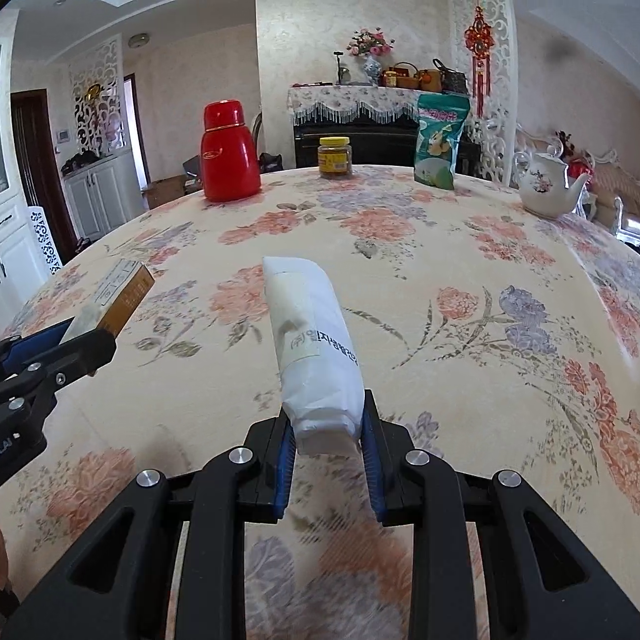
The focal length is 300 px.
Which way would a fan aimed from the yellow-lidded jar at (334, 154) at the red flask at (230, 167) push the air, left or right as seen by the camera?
Left.
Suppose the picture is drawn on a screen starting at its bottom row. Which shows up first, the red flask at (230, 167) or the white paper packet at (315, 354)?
The white paper packet.
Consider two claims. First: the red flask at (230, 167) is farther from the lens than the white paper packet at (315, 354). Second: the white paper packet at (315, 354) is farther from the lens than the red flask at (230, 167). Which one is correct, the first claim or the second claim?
The first claim.
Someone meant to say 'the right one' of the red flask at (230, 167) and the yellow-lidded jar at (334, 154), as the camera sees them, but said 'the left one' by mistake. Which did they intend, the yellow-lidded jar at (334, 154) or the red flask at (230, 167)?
The yellow-lidded jar.
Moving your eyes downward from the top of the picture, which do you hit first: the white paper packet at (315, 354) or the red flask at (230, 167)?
The red flask.
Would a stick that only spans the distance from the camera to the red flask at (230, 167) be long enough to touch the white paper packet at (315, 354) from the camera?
Yes.
